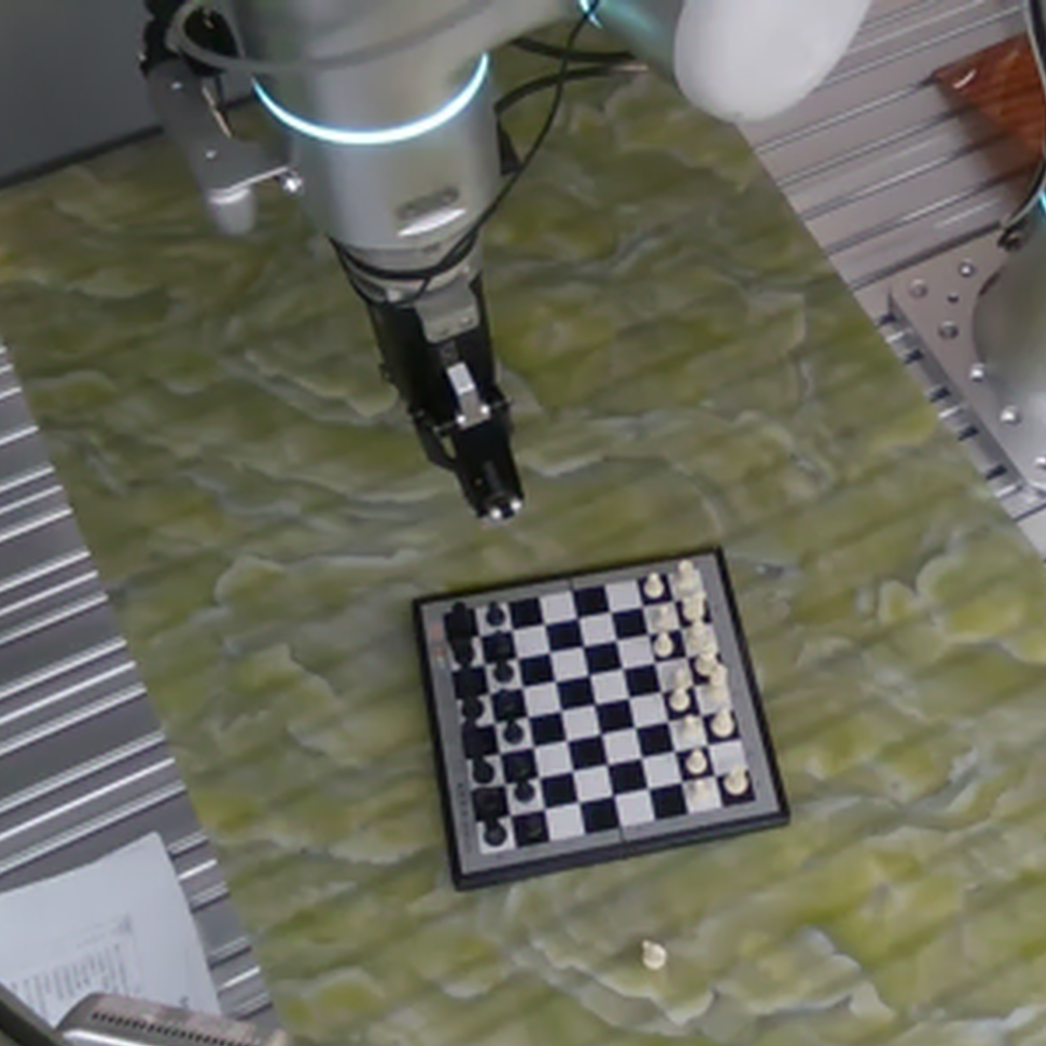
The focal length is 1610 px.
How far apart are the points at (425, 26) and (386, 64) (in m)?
0.022
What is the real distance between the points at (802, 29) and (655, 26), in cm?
5.7
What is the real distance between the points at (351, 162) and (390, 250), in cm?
5.1
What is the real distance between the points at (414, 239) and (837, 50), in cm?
21.1
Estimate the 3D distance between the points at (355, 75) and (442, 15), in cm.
4.2
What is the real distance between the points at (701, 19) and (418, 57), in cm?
12.1
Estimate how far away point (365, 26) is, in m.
0.626
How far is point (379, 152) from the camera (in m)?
0.684
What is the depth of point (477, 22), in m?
0.677
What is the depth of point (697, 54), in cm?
62.1
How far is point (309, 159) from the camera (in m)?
0.698
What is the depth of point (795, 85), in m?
0.656
